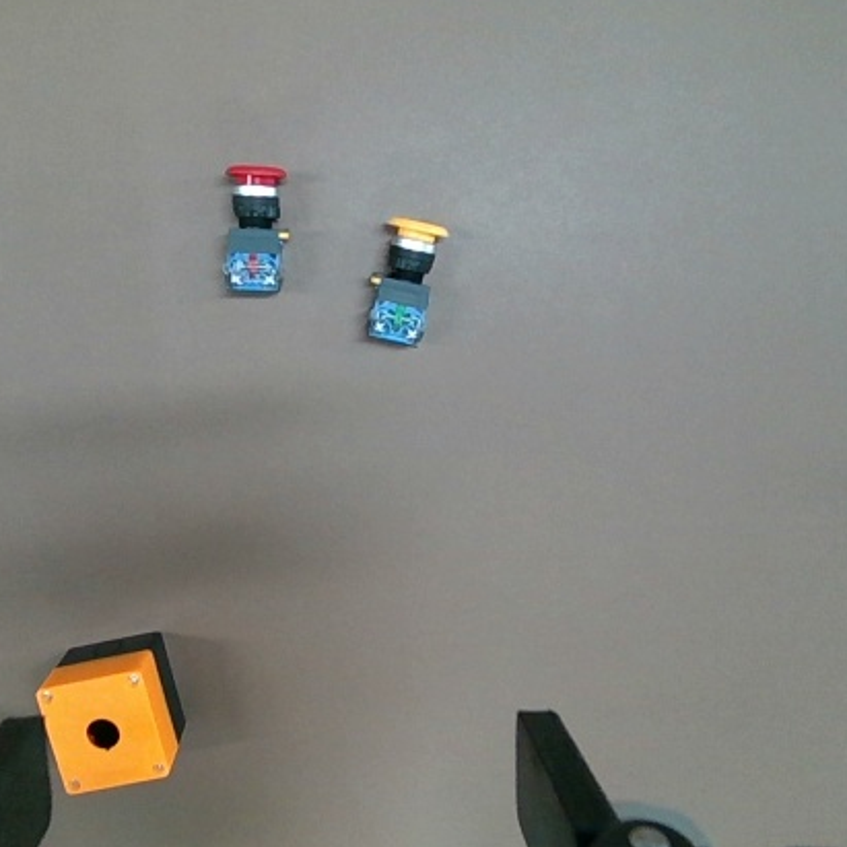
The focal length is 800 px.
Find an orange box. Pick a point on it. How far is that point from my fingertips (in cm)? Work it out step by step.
Where the fingertips would meet: pixel (282, 728), depth ≈ 16.4 cm
Orange box: pixel (112, 707), depth ≈ 51.7 cm
Ahead = object depth - fingertip depth = 51.7 - 16.4 = 35.3 cm
Right of the fingertips ≈ -13.4 cm
Down from the fingertips ≈ 11.6 cm
Total distance = √(ahead² + right² + down²) = √(35.3² + (-13.4)² + 11.6²) = 39.5 cm
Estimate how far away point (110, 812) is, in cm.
60.2
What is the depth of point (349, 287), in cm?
52.9
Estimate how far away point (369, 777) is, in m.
0.596
